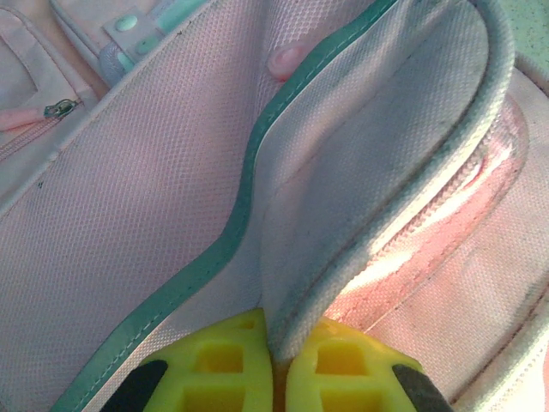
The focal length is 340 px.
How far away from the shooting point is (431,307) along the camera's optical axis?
0.350 feet

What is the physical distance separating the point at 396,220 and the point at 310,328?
0.027m

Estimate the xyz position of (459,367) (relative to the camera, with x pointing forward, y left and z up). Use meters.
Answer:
(0.102, -0.057, -0.050)

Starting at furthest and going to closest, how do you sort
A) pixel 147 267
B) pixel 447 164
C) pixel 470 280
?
pixel 147 267, pixel 470 280, pixel 447 164

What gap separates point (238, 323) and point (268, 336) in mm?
12

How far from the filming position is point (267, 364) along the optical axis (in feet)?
0.207

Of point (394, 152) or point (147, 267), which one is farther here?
point (147, 267)

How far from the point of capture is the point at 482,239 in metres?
0.107

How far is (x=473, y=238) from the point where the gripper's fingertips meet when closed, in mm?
69

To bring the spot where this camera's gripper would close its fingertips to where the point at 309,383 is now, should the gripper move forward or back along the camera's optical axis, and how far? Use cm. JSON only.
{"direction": "back", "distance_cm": 3.6}

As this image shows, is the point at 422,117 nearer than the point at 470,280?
Yes

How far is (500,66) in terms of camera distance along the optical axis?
2.55 inches

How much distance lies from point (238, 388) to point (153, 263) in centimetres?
8.1

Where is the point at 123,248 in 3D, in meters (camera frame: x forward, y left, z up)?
(0.127, 0.057, -0.016)

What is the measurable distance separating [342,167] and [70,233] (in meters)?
0.111

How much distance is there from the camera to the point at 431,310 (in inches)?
4.19

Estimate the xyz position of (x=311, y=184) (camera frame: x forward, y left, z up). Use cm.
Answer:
(8.6, -1.0, 0.5)

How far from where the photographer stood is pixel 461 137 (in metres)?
0.063

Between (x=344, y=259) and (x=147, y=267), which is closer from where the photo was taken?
(x=344, y=259)

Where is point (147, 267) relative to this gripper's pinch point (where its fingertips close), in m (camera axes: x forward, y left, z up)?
(0.034, 0.050, 0.011)

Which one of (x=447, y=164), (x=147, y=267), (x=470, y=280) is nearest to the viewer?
(x=447, y=164)

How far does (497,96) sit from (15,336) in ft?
0.570

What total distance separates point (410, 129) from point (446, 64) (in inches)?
0.68

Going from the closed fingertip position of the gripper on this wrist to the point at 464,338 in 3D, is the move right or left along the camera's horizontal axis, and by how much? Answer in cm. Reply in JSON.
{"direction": "right", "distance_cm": 5.8}

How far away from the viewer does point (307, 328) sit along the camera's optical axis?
67 millimetres

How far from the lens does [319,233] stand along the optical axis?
0.241 feet

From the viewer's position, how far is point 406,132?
0.225 ft
